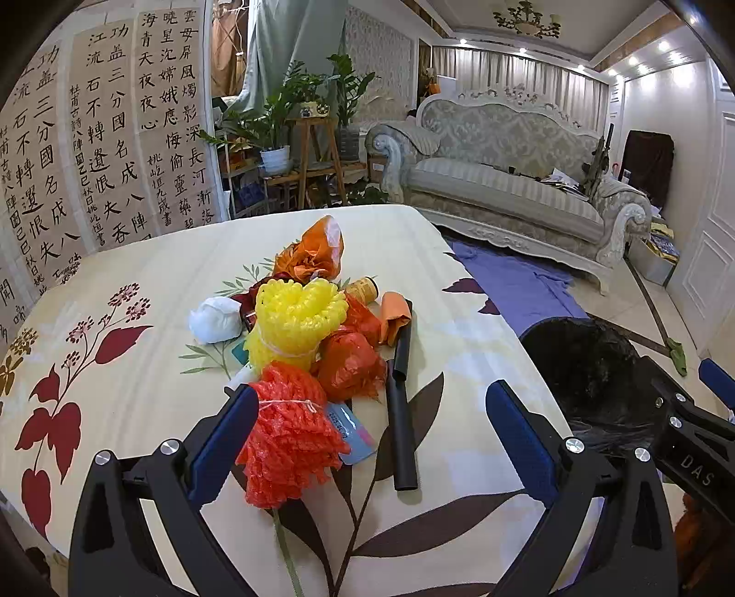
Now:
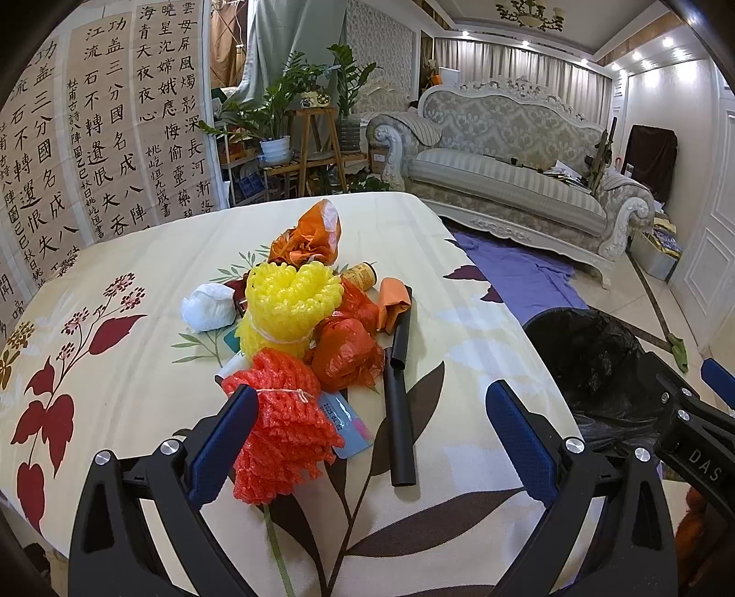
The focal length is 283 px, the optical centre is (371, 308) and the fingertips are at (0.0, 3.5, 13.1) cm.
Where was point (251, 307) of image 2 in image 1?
[261, 323]
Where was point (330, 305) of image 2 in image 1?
[336, 321]
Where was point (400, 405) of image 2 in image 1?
[402, 414]
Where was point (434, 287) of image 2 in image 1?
[434, 300]
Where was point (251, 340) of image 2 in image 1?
[260, 353]
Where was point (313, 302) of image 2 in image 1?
[320, 318]
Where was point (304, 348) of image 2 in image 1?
[310, 361]
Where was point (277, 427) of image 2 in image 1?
[288, 435]
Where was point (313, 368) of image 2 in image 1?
[319, 379]
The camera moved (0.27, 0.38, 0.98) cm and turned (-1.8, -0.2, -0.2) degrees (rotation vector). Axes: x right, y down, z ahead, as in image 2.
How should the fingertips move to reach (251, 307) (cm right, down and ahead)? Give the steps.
Same point in image 1: (261, 323)
Lens distortion: too large to triangulate
Depth by eye ≈ 13.7 cm
Right of the camera ≈ -6.2 cm
Down from the camera ≈ 0.0 cm
From the fingertips = (right, down, depth) - fingertips = (-6.2, 0.0, 13.7) - (0.0, 3.5, 13.1) = (-6.2, -3.5, 0.6) cm
If I closed now, would that point be between the fingertips? no
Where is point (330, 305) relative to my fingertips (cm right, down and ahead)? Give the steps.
Same point in image 1: (336, 321)
Lens distortion: small
Without the rotation = (336, 321) rotated by (1.8, 0.2, 0.2) degrees = (337, 312)
Shift in x = 337 - 330 = 7 px, too small to triangulate
Depth by eye ≈ 14.9 cm
Right of the camera = (x - centre x) · depth / focal length = (330 - 371) · 14.9 / 283 = -2.2 cm
Down from the camera = (y - centre y) · depth / focal length = (305 - 308) · 14.9 / 283 = -0.2 cm
From the fingertips = (right, down, depth) - fingertips = (-2.2, -0.2, 14.9) - (0.0, 3.5, 13.1) = (-2.2, -3.7, 1.8) cm
If I closed now, would that point be between the fingertips? no
